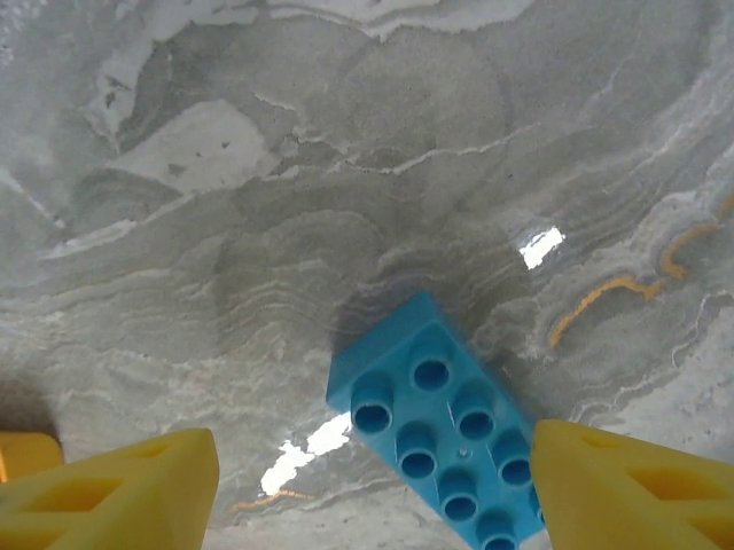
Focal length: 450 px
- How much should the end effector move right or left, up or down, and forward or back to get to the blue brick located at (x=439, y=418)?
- 0.6 in to the right, 0.0 in up, 0.3 in forward.
